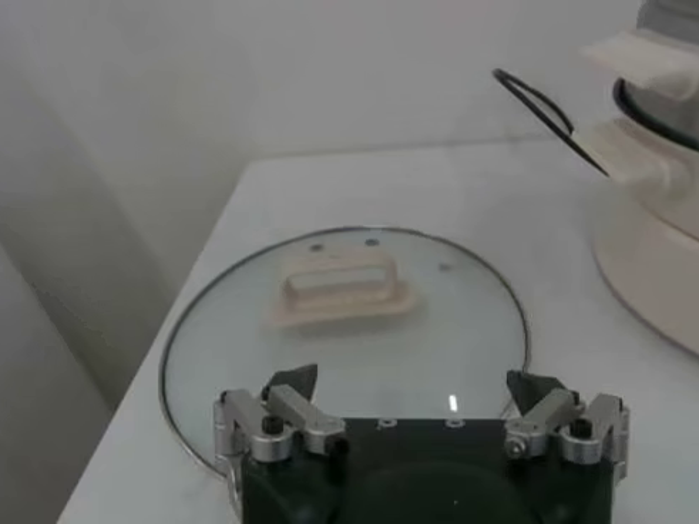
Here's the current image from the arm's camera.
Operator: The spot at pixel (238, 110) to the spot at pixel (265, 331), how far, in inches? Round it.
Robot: 14 inches
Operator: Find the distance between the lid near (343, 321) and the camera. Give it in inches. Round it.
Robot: 15 inches
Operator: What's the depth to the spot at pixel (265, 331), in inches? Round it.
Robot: 15 inches
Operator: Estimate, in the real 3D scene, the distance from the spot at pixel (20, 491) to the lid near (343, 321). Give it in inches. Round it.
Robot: 21 inches
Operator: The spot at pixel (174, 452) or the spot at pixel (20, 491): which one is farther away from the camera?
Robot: The spot at pixel (20, 491)
